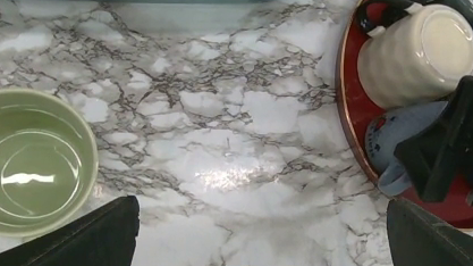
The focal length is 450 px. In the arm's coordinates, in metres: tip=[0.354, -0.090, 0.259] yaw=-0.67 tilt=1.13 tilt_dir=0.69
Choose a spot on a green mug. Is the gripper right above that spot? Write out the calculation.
Green mug: pixel (13, 158)
Going straight down, the gripper lands at: (154, 230)
Error right in the picture ≈ -0.107 m
Error up in the picture ≈ 0.051 m
Picture right, in the arm's axes = (cos(yaw), sin(yaw)) = (cos(-0.67), sin(-0.67)) = (0.784, -0.621)
Picture up, in the arm's axes = (-sin(yaw), cos(yaw)) = (0.621, 0.784)
Move = error right × picture right + error up × picture up = -0.107 × (0.784, -0.621) + 0.051 × (0.621, 0.784) = (-0.052, 0.106) m
New position = tip + move = (0.354, -0.090) + (-0.052, 0.106) = (0.302, 0.016) m
Distance to move = √((-0.052)² + 0.106²) = 0.118 m
Lined up (within 0.02 m)? 0.118 ≥ 0.02, so no
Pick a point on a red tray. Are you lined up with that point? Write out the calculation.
Red tray: pixel (356, 107)
Going straight down, the gripper lands at: (154, 230)
Error right in the picture ≈ 0.194 m
Error up in the picture ≈ 0.127 m
Picture right, in the arm's axes = (cos(yaw), sin(yaw)) = (cos(-0.67), sin(-0.67)) = (0.784, -0.621)
Picture up, in the arm's axes = (-sin(yaw), cos(yaw)) = (0.621, 0.784)
Move = error right × picture right + error up × picture up = 0.194 × (0.784, -0.621) + 0.127 × (0.621, 0.784) = (0.231, -0.021) m
New position = tip + move = (0.354, -0.090) + (0.231, -0.021) = (0.585, -0.111) m
Distance to move = √(0.231² + (-0.021)²) = 0.232 m
Lined up (within 0.02 m)? 0.232 ≥ 0.02, so no
